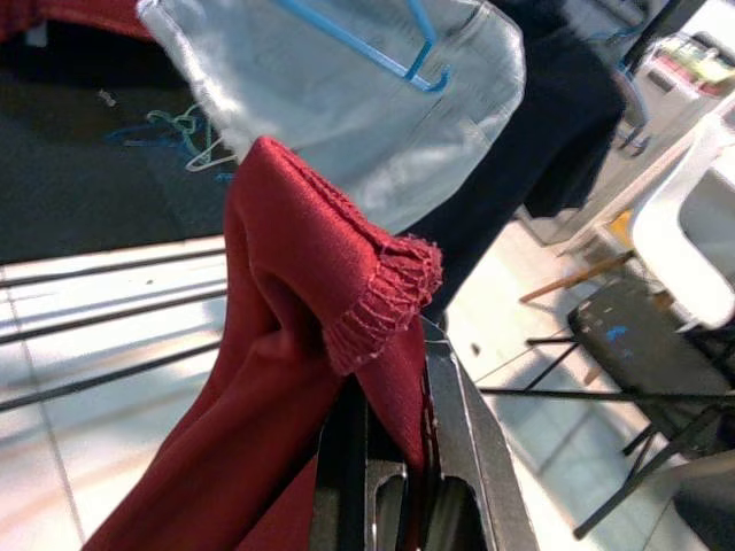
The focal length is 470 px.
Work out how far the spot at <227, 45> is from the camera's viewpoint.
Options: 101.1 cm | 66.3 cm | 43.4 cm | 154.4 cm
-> 43.4 cm
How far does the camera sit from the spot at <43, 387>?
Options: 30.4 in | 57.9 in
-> 30.4 in
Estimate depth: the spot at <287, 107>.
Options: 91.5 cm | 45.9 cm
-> 45.9 cm
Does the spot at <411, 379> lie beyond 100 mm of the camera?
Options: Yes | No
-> No
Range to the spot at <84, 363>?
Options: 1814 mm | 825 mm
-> 825 mm
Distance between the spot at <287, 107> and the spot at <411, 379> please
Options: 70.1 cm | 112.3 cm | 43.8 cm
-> 43.8 cm
